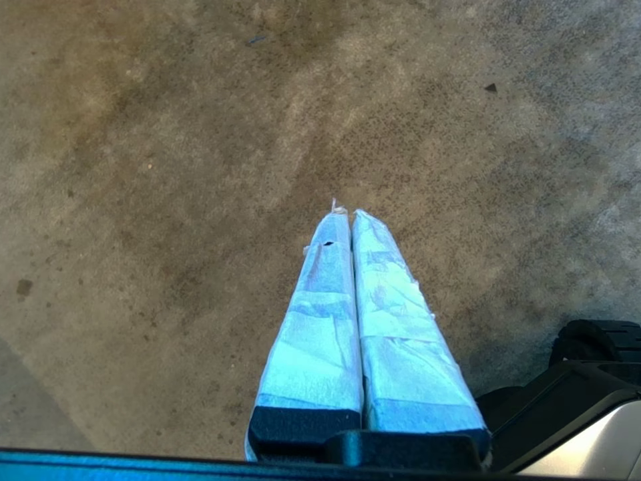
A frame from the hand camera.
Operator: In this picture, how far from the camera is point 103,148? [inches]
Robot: 21.2 inches
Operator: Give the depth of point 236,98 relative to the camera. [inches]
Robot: 21.1 inches
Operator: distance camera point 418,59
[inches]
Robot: 21.2 inches
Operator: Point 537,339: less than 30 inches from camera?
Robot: Yep
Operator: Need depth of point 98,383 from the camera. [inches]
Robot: 22.1 inches
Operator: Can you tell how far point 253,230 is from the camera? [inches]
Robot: 21.6 inches
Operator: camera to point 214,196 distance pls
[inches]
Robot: 21.5 inches
